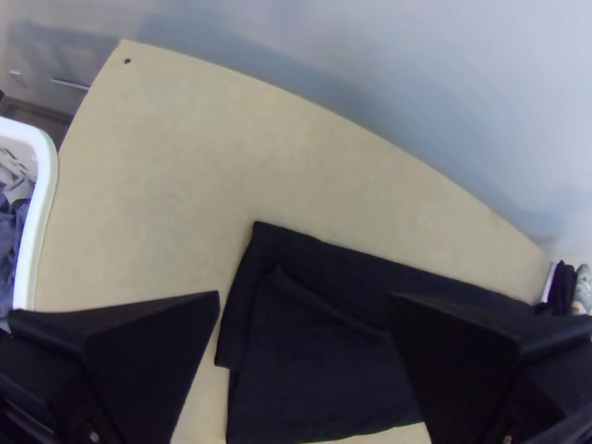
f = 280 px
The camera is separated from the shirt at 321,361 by 10 in.
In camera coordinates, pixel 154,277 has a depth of 9 in.
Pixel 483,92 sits 13 in from the camera.
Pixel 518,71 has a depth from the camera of 10 in.
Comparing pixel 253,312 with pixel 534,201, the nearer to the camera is pixel 253,312.
